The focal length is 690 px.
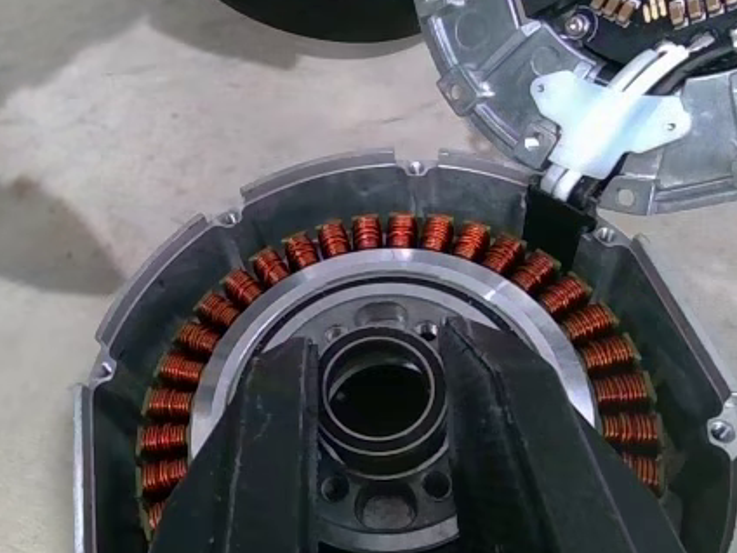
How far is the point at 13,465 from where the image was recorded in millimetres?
131

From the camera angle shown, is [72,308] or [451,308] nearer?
[451,308]

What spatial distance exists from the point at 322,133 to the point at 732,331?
0.099 m

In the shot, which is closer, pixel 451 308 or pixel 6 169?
pixel 451 308

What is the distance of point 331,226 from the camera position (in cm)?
12.3

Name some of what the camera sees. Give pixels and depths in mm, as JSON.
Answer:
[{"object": "motor housing", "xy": [402, 449], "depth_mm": 94}]

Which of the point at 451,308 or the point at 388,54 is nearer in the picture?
the point at 451,308

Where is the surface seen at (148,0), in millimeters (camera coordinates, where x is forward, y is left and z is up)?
(208, 68, 85)

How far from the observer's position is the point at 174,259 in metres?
0.118

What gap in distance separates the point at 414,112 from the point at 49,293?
0.318 ft

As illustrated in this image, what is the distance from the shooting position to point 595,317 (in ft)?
0.361

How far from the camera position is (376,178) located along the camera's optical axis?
0.413 ft

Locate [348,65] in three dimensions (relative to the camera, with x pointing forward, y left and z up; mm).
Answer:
(181, 5, 55)

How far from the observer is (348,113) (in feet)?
0.563

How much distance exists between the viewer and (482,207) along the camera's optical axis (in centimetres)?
12.4

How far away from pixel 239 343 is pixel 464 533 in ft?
0.157

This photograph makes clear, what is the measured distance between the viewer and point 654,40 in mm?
107

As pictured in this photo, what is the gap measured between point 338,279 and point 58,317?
0.074 metres
